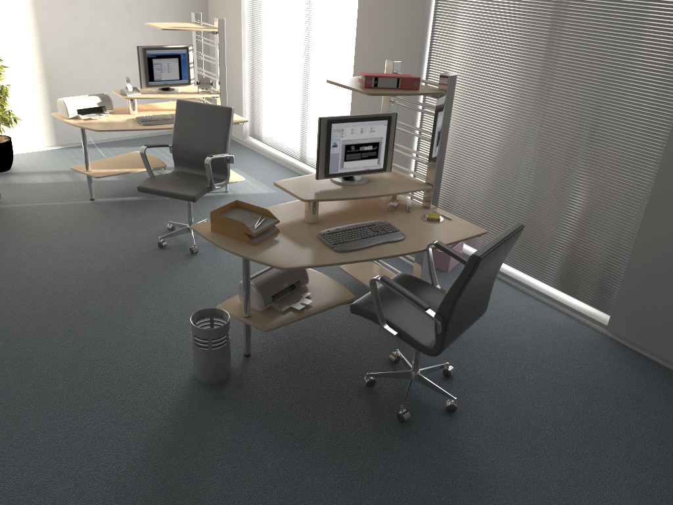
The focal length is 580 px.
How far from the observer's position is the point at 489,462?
2824 millimetres

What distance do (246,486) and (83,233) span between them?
9.70 ft

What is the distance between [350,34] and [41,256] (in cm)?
321

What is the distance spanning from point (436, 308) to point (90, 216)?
3.37 m

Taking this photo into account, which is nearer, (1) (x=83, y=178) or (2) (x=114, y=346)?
(2) (x=114, y=346)

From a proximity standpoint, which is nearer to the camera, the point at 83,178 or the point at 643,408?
the point at 643,408

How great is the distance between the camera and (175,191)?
14.0 ft

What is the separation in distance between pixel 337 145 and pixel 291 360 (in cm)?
130

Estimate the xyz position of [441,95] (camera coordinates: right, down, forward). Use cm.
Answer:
(62, -92, 342)

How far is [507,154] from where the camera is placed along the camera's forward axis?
4.26m

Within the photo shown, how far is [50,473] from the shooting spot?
261 cm

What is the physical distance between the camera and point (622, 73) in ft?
11.4

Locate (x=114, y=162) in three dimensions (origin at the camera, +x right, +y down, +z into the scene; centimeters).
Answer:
(-209, -85, 549)

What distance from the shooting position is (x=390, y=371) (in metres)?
3.23

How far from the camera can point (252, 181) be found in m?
6.04

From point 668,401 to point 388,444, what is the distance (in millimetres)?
1683

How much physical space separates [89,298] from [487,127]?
10.1ft

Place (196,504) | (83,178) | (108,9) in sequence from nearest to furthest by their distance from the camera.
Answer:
(196,504) → (83,178) → (108,9)

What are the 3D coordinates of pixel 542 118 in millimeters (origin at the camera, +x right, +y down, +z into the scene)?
(1403, -915, 3970)

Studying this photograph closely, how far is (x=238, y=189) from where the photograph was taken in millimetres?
5816

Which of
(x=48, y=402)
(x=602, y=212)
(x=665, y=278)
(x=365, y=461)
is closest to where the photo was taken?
(x=365, y=461)

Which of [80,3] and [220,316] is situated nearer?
[220,316]

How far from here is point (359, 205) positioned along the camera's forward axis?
371 centimetres
